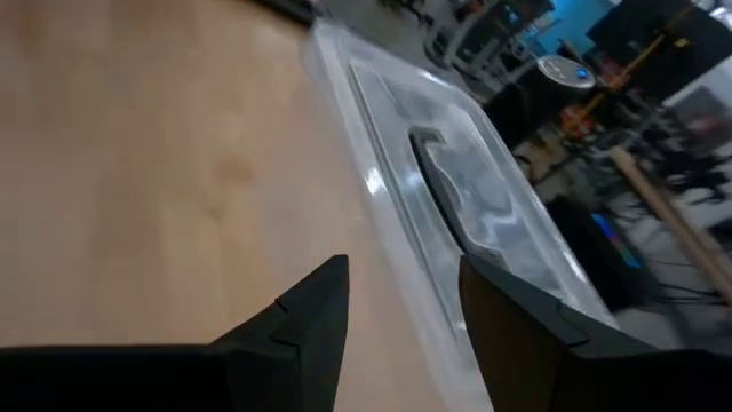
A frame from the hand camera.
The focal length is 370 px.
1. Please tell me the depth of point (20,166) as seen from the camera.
about 23.3 cm
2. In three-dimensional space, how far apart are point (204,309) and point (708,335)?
about 285.4 cm
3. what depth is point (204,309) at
about 25.4 cm
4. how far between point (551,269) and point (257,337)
about 22.5 cm
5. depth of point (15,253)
about 20.7 cm
